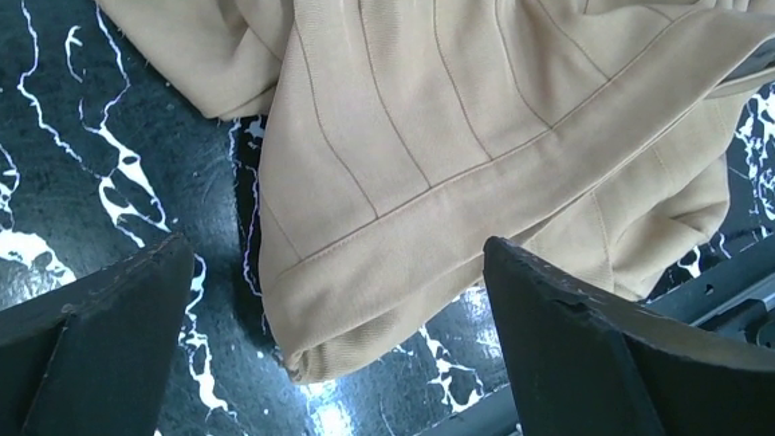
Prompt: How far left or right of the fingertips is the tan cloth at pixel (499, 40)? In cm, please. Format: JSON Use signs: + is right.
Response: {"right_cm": 8.3}

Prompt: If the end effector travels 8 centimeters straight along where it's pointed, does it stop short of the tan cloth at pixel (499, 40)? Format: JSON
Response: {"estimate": true}

